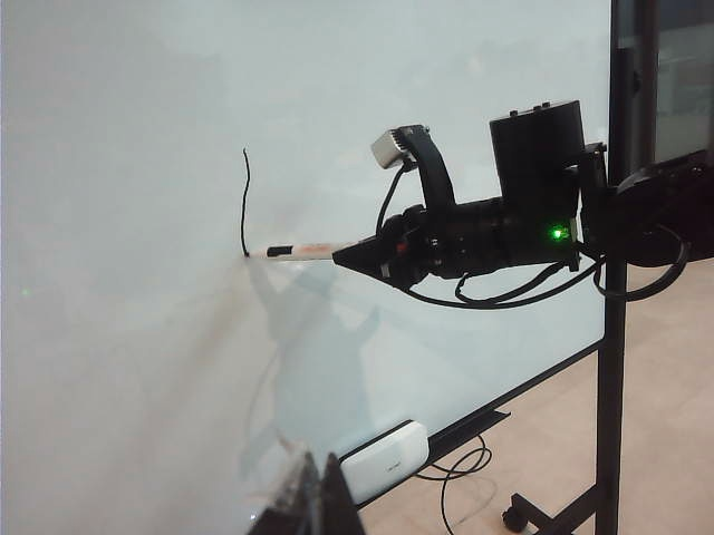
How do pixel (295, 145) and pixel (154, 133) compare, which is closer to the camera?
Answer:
Checking pixel (295, 145) against pixel (154, 133), the one with less depth is pixel (154, 133).
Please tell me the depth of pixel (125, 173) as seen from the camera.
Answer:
In this image, the depth of pixel (125, 173) is roughly 43.7 centimetres.
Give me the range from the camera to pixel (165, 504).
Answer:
The distance between the camera and pixel (165, 504) comes out to 52.5 centimetres.
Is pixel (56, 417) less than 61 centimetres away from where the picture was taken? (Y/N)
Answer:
Y
